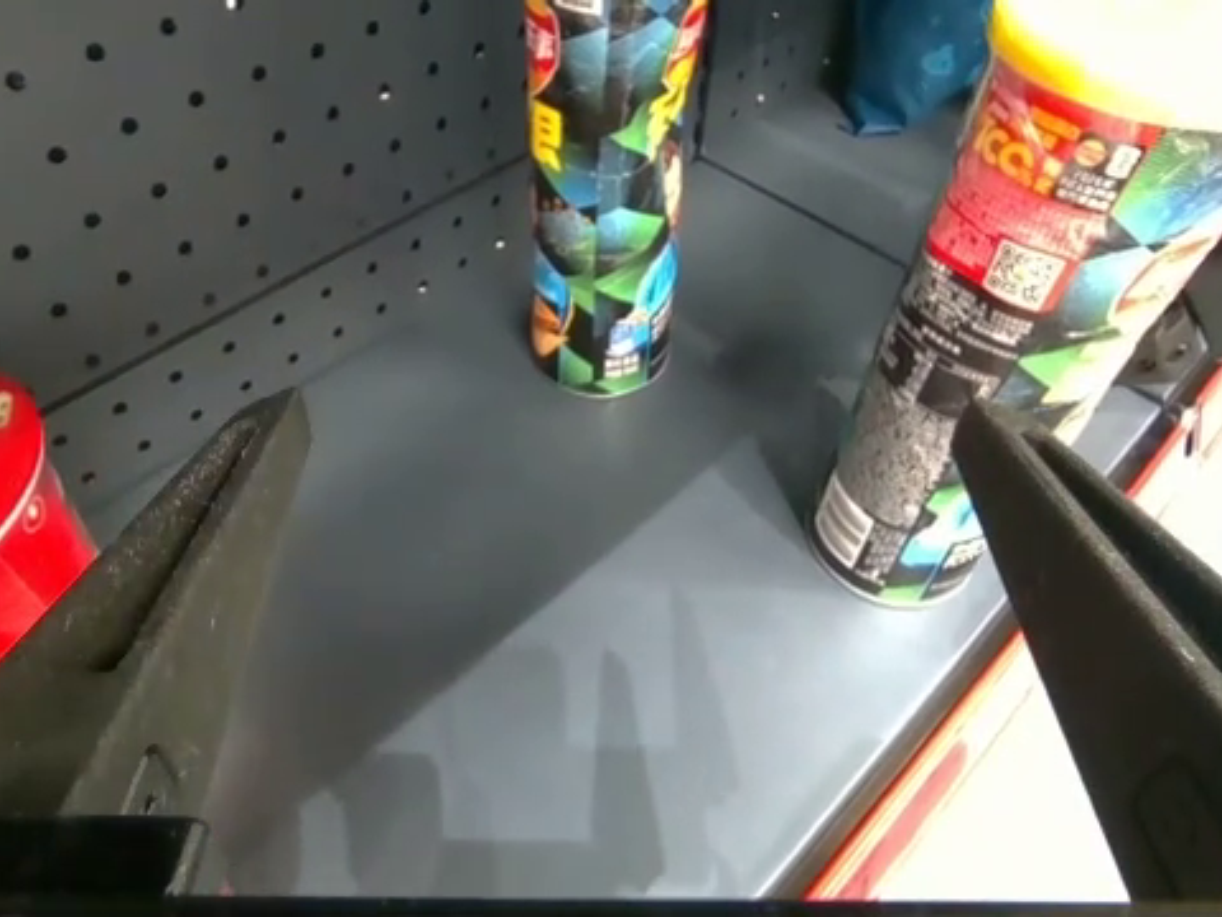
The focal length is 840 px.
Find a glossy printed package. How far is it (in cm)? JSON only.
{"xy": [612, 49], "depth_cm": 26.5}
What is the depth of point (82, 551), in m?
0.265
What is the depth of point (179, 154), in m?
0.293
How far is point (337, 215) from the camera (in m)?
0.354
